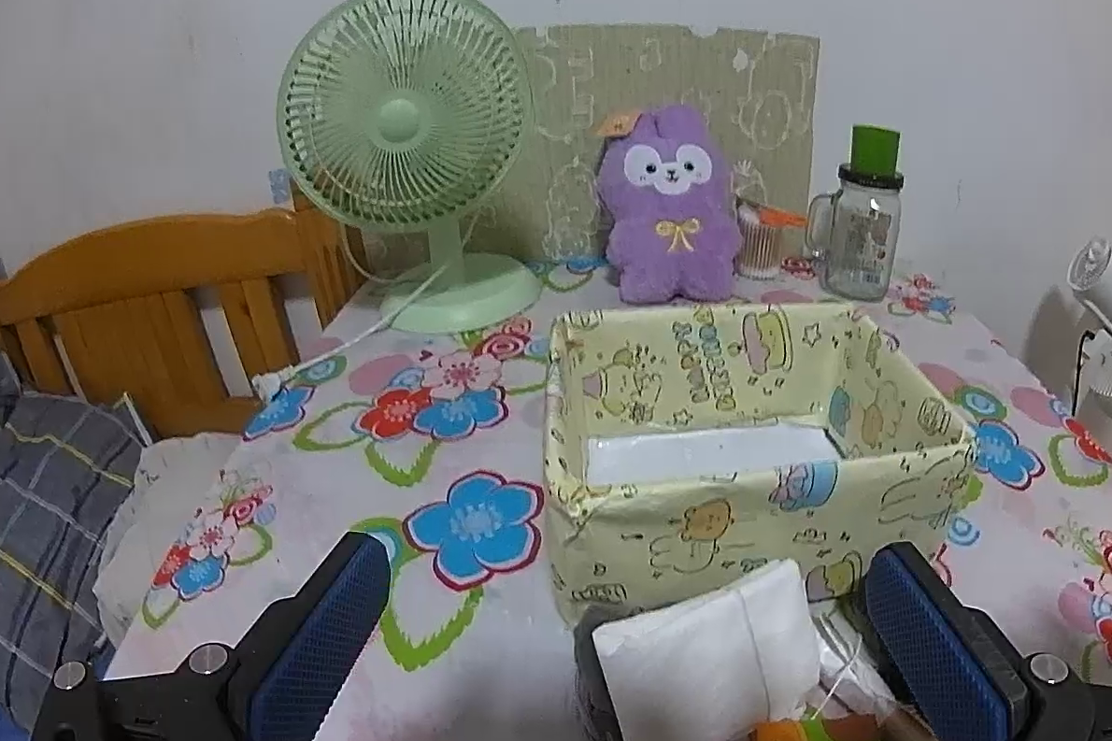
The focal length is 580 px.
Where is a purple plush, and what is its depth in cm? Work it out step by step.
Pixel: (671, 206)
Edge pixels: (606, 211), (732, 199)
Span in pixels = √((732 - 606)² + (211 - 199)²) = 127 px
True span ≈ 13.1 cm
Distance from the camera = focal length · true span / span in pixels = 580 · 13.1 / 127 = 59.8 cm
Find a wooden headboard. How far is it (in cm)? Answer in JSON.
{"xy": [152, 300], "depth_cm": 63.5}
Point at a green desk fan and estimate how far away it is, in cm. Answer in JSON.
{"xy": [409, 141], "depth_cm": 39.8}
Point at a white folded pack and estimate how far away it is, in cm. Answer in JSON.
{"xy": [708, 664], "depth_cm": 19.1}
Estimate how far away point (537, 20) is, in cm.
54.6
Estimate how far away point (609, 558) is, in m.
0.227
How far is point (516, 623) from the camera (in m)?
0.266
